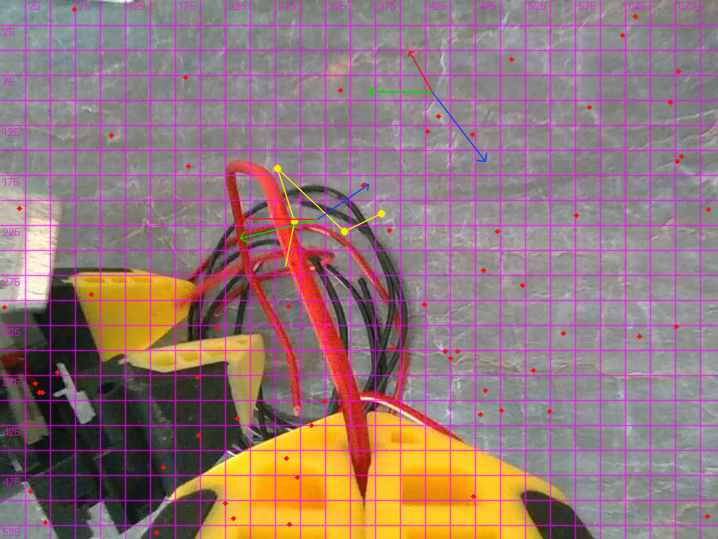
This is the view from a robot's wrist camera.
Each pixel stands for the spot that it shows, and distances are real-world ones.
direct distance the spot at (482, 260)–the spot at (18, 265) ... 192 millimetres
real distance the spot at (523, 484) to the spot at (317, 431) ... 34 millimetres
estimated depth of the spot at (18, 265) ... 162 millimetres
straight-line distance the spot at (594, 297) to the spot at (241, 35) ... 257 millimetres
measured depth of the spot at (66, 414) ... 187 millimetres
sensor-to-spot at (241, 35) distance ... 302 millimetres
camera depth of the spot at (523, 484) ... 65 millimetres
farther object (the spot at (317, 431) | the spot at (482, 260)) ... the spot at (482, 260)
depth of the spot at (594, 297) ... 225 millimetres
